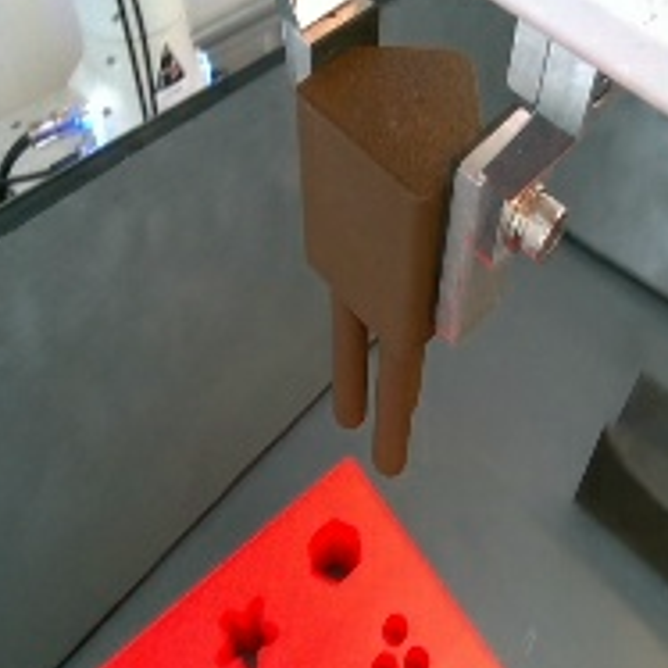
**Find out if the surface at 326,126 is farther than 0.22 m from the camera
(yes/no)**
No.

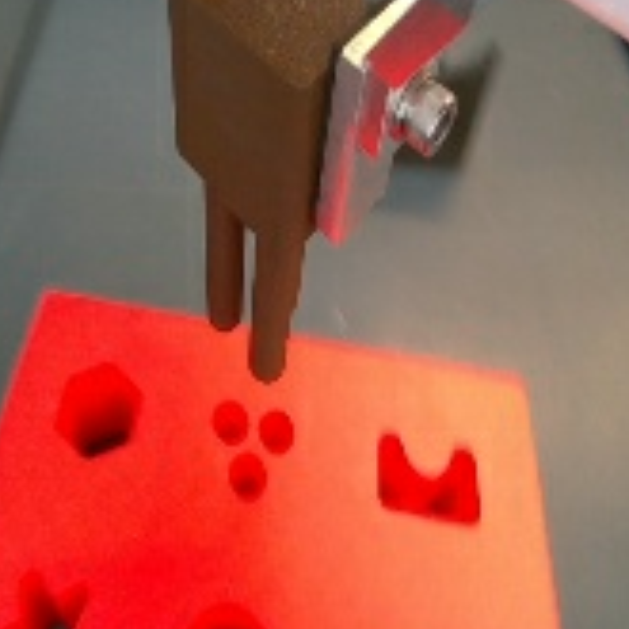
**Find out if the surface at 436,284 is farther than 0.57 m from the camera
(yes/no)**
No.

